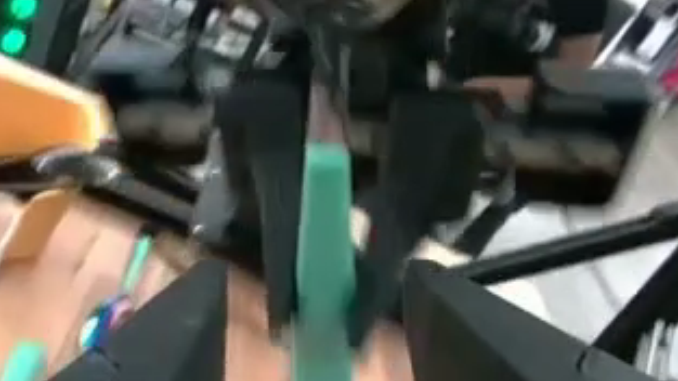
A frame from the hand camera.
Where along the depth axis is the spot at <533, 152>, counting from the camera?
24.9 cm

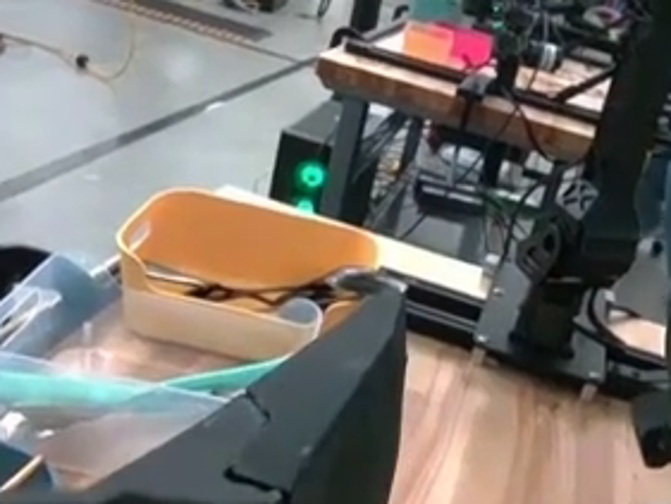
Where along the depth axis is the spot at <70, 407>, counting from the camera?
53.7 cm

